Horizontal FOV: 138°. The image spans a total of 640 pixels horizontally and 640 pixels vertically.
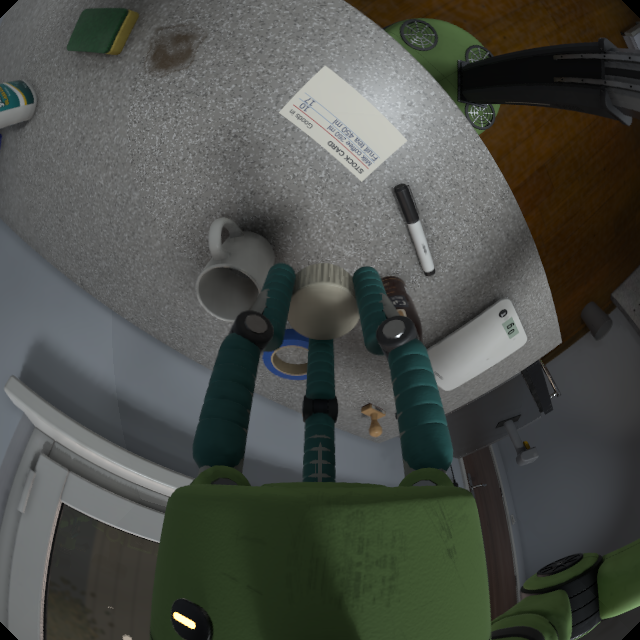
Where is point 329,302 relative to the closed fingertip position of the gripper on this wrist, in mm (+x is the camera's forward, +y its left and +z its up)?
(-8, -3, 3)

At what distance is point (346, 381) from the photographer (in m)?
0.538

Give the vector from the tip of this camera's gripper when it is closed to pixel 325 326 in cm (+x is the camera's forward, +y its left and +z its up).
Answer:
(0.2, -0.1, -0.9)

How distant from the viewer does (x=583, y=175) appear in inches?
33.11

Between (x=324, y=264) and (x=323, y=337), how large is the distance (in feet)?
0.123

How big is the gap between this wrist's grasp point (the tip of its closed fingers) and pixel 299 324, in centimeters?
1.4

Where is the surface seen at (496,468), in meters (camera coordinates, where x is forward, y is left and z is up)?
(1.498, -1.359, -1.144)

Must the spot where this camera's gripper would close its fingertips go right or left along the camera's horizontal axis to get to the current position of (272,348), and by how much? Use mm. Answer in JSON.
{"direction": "left", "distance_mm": 19}

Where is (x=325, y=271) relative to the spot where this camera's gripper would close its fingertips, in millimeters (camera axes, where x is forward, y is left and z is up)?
(-8, -1, 17)

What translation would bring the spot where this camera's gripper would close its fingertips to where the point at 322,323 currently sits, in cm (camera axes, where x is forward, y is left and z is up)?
(0.0, 0.0, -0.7)

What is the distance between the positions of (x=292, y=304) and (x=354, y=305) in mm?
29

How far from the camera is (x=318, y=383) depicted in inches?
4.66

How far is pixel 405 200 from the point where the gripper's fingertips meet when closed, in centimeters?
22.3

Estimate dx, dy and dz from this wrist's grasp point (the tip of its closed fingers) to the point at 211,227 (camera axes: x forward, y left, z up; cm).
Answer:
(12.0, 11.5, 9.1)

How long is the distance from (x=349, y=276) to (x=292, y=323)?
3.6 cm

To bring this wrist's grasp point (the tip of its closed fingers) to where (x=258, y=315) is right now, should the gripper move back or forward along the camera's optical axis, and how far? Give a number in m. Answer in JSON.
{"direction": "back", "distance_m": 0.040}

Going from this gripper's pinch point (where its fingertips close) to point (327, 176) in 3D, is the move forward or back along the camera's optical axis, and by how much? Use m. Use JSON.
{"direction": "forward", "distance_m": 0.149}

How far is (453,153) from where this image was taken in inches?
9.71

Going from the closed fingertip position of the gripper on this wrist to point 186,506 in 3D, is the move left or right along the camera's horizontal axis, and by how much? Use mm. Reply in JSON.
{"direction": "left", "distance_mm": 25}

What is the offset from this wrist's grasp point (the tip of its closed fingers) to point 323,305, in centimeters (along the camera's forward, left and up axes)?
(-0.7, 0.0, 0.1)
